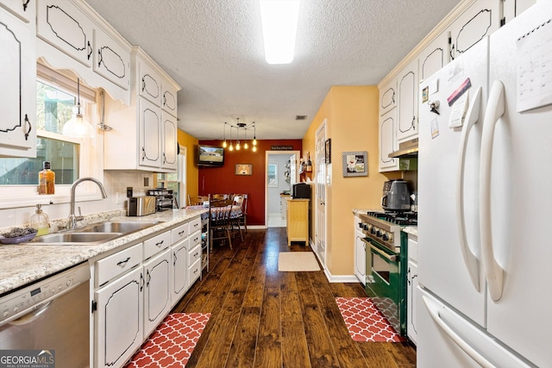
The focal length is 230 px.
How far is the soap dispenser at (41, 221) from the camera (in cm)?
153.8
